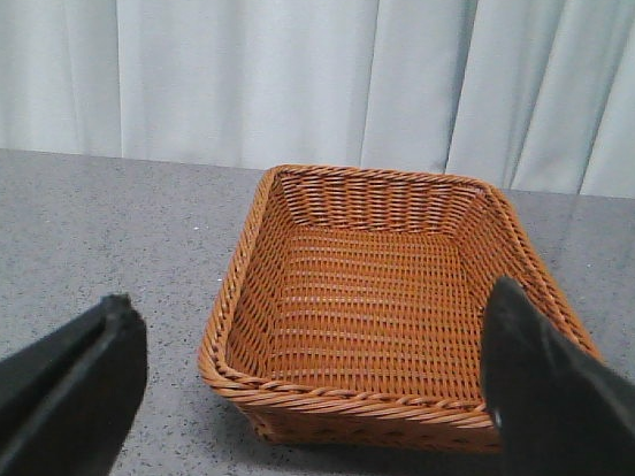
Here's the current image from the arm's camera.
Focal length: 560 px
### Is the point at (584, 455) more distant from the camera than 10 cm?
No

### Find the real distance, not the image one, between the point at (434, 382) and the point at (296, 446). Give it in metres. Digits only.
0.11

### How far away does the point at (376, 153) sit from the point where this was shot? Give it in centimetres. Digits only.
75

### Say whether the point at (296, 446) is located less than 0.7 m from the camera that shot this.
Yes

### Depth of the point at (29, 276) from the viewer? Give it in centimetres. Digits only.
50

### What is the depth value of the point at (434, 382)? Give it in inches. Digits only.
16

